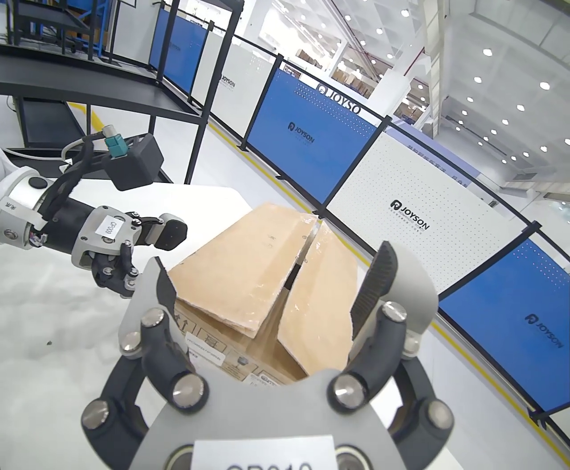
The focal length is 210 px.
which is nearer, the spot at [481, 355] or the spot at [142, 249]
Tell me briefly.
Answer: The spot at [142, 249], it seems.
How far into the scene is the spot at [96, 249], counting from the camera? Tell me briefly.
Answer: Maybe 22.5 cm.
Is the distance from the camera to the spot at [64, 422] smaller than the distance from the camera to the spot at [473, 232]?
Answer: Yes.
